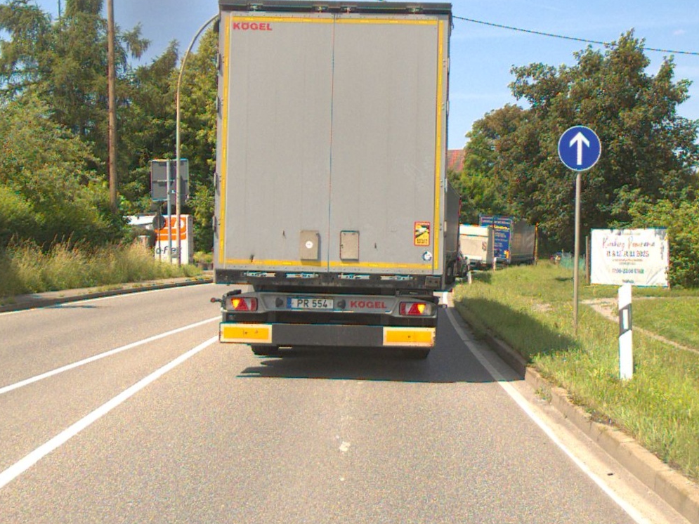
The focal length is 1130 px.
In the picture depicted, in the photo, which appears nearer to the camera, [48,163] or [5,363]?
[5,363]

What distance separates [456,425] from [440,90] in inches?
161

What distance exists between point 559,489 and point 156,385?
5697mm

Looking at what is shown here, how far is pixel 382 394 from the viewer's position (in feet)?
37.6

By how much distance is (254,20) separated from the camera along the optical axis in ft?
40.7

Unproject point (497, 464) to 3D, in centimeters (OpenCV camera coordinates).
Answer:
(102, 133, 784)

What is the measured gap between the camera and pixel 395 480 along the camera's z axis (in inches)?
288

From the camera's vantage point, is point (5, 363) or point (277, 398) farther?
point (5, 363)

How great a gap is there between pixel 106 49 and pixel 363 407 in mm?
40021

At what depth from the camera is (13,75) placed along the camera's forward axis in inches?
1798

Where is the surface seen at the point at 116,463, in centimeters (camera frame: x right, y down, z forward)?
(-157, 130, 769)

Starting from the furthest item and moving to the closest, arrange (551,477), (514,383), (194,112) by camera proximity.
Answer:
(194,112) > (514,383) > (551,477)

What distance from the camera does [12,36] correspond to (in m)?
45.1

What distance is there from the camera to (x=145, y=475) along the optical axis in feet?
24.1

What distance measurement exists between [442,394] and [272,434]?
3.21m

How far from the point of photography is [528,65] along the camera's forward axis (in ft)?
162

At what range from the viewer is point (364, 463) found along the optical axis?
7763mm

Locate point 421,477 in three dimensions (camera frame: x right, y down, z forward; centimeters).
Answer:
(47, 133, 741)

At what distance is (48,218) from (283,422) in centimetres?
2300

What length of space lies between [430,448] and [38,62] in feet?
130

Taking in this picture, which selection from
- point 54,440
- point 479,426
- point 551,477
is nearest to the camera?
point 551,477

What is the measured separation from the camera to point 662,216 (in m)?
35.4
